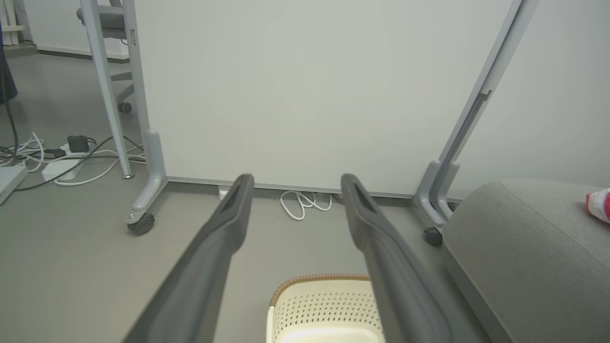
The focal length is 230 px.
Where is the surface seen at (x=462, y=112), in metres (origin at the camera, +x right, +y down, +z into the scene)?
(0.511, -0.174, 0.756)

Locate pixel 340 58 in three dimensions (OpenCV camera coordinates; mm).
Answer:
(95, -294, 637)

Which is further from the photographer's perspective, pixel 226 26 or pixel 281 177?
pixel 281 177

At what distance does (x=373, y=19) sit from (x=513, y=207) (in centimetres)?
55.4

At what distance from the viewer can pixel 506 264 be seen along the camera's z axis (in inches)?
18.51

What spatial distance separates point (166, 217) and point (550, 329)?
0.939 meters

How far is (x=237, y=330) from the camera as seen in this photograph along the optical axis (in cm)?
49.0

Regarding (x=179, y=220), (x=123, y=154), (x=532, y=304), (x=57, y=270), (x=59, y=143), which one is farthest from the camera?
(x=59, y=143)

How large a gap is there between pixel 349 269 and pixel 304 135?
42.4 cm

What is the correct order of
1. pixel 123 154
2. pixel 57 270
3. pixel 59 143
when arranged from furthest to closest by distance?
pixel 59 143, pixel 123 154, pixel 57 270

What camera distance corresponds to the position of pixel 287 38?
601mm

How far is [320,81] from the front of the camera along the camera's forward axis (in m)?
0.664

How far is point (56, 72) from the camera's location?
1762mm

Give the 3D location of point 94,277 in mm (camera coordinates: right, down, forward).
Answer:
(-508, 270, 527)

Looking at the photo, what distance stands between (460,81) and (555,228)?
18.62 inches

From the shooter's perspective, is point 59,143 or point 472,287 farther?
point 59,143

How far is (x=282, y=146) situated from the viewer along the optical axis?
76.0 cm

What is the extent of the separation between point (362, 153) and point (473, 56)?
0.428 meters

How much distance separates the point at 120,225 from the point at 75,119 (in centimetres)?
96.3

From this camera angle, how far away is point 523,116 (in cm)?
78.3

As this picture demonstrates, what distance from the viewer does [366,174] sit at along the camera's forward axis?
0.849 m

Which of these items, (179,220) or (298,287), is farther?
(179,220)

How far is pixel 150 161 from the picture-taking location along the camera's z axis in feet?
2.376
